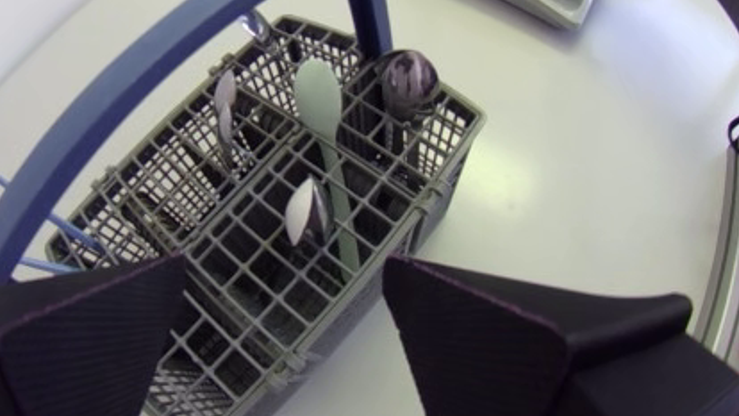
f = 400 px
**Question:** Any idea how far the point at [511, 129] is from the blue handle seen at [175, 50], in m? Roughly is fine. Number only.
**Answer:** 0.30

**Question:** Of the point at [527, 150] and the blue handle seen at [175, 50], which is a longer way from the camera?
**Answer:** point at [527, 150]

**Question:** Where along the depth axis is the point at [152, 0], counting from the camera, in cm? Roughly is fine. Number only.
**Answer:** 44

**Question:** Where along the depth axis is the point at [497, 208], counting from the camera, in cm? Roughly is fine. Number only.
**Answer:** 31

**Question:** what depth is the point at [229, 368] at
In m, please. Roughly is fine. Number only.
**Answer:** 0.16

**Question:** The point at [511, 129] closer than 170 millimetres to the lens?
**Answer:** no

